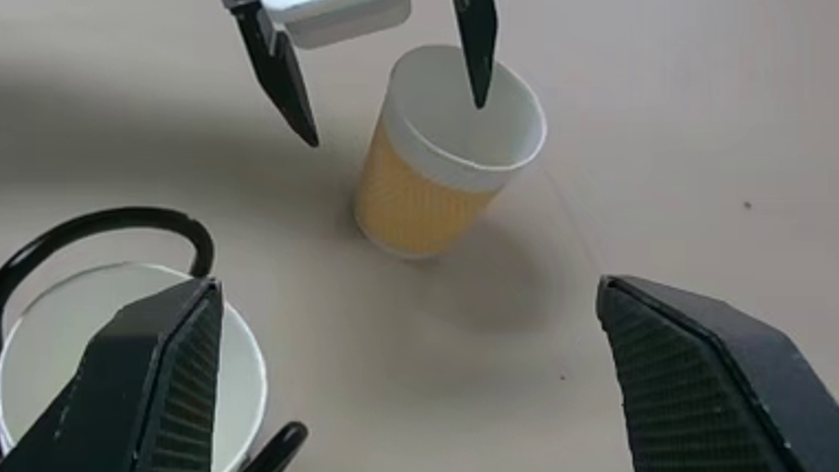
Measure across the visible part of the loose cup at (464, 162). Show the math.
Physical size ≈ 6.3 cm
Edges: (374, 135), (515, 177)
Apparent size = √((515 - 374)² + (177 - 135)²) = 147 px
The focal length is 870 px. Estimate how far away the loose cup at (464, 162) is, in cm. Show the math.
Depth = focal length · physical size / apparent size = 870 · 6.3 / 147 = 37.3 cm
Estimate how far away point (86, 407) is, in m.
0.072
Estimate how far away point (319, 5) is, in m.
0.268
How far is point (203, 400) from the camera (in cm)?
8.7
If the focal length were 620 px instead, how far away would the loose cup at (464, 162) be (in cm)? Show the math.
Depth = focal length · physical size / apparent size = 620 · 6.3 / 147 = 26.6 cm
